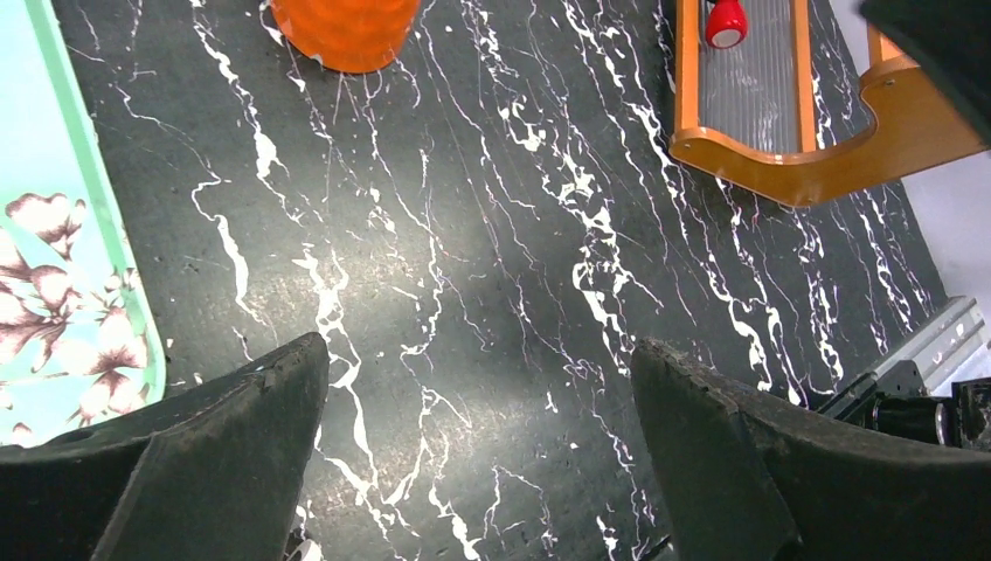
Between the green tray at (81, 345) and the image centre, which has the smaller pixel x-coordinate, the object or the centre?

the object

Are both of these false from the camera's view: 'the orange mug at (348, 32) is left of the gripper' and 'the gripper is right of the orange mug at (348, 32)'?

no

